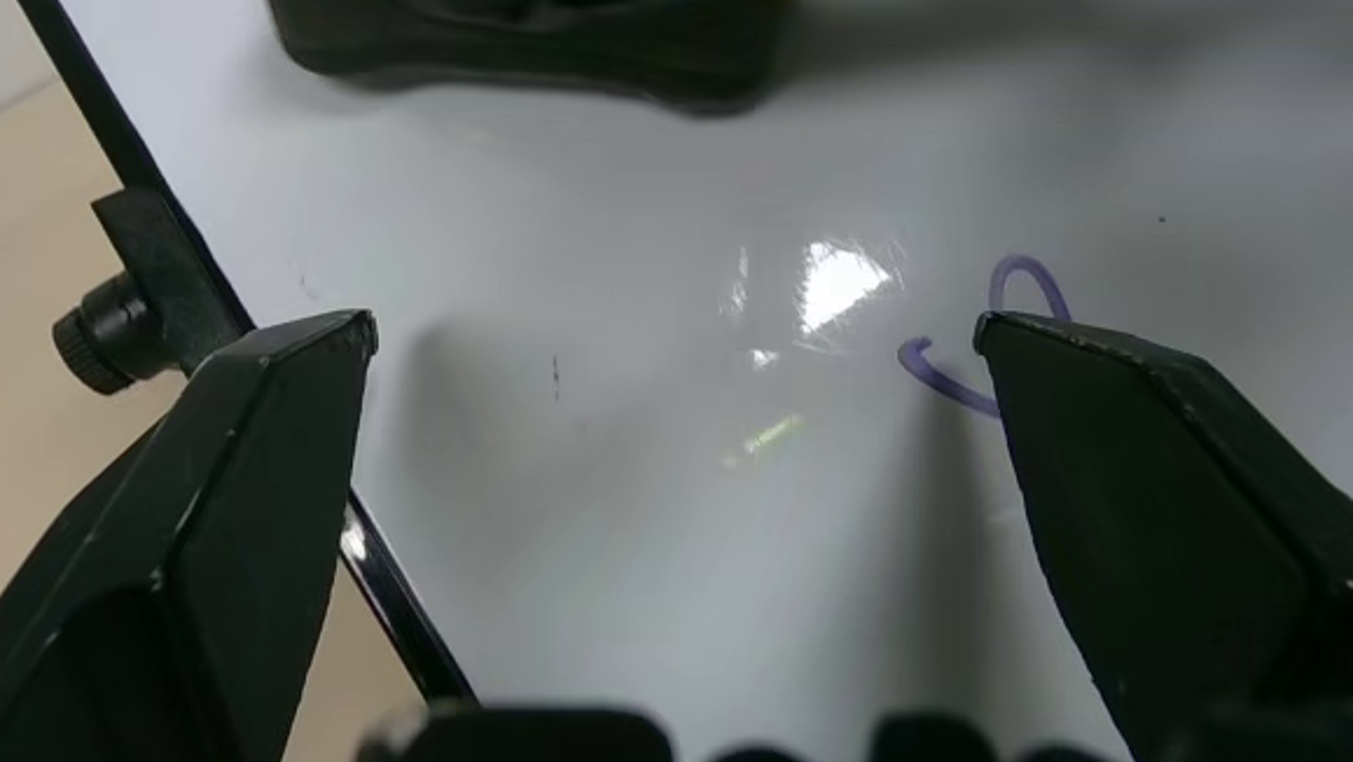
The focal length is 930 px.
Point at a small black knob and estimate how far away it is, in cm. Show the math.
Position in the image: (108, 340)
Opposite edges: (63, 362), (155, 316)
Apparent span = √((155 - 63)² + (362 - 316)²) = 103 px
Physical span ≈ 1.3 cm
Depth = focal length × physical span / apparent span = 930 × 1.3 / 103 = 11.7 cm
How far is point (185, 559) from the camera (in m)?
0.061
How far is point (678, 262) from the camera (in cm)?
12.2
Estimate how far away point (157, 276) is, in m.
0.111
